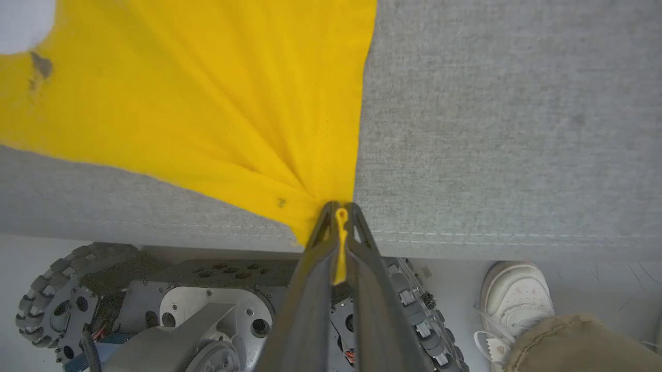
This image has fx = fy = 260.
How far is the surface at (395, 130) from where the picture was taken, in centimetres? approx. 11.2cm
